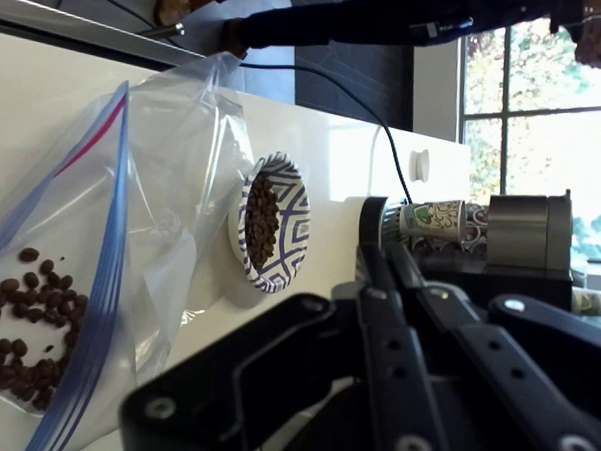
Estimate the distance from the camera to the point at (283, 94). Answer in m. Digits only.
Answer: 2.21
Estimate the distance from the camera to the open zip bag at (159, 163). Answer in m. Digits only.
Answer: 0.37
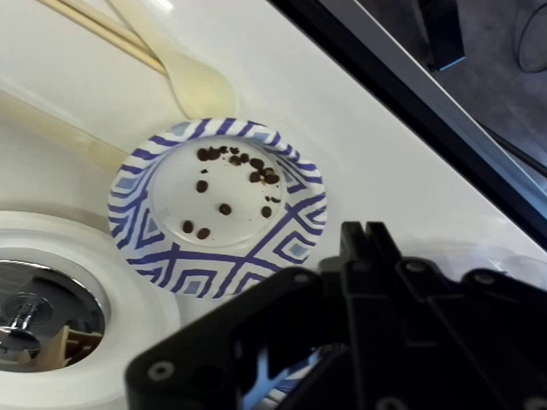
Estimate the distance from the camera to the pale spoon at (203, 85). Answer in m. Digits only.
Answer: 0.27
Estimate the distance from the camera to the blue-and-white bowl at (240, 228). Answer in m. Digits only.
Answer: 0.34
